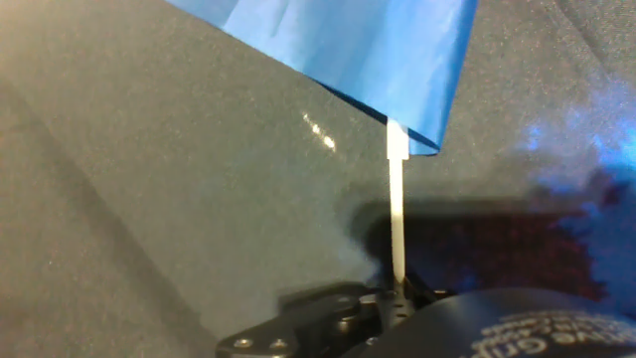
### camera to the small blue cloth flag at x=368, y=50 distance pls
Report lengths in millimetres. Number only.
201

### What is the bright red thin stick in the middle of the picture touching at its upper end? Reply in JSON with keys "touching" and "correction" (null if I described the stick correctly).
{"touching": "a sheet-like piece of material", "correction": "the stick is white or cream, not bright red"}

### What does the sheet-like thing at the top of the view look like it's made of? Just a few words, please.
Thin fabric or paper

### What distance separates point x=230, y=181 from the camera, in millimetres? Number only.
215

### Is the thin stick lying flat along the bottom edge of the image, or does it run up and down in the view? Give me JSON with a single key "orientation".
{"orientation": "runs up and down in the view"}

